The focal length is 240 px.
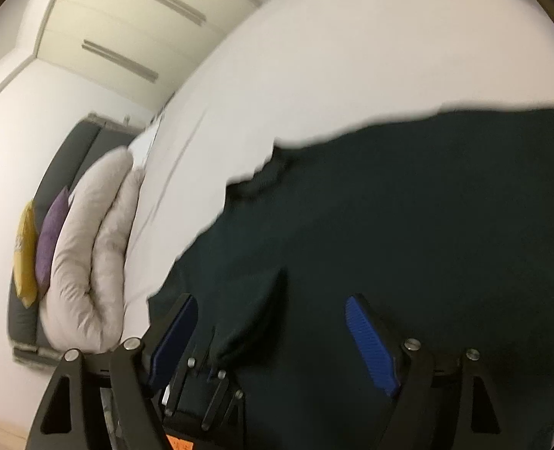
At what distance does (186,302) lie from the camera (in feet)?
0.307

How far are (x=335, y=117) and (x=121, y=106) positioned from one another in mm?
2512

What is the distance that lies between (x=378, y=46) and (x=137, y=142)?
1.564 metres

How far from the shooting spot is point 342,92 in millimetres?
230

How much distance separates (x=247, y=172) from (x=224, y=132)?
0.162 meters

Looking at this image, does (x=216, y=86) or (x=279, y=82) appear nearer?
(x=279, y=82)

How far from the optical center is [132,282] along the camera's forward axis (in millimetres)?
594

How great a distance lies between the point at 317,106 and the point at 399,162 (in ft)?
0.463

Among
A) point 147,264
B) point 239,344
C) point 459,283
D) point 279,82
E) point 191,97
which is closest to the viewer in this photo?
point 459,283

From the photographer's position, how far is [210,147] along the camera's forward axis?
44.3 centimetres

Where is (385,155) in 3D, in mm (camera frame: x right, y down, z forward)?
(86, -55, 165)

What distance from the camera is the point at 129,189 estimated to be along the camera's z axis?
84.7 cm

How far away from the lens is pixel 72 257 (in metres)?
0.548

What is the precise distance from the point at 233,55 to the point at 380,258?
798 millimetres

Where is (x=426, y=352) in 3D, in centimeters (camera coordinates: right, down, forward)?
(5.3, 4.4, 6.1)

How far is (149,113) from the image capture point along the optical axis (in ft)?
6.652

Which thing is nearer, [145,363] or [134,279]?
[145,363]

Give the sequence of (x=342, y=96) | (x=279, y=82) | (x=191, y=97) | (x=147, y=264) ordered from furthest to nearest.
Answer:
1. (x=191, y=97)
2. (x=147, y=264)
3. (x=279, y=82)
4. (x=342, y=96)

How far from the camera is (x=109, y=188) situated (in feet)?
2.501

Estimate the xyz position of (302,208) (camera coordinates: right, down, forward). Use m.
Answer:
(0.024, -0.015, 0.215)

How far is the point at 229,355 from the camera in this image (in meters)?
0.192

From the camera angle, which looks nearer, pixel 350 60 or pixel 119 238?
pixel 350 60

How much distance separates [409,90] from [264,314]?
0.804ft
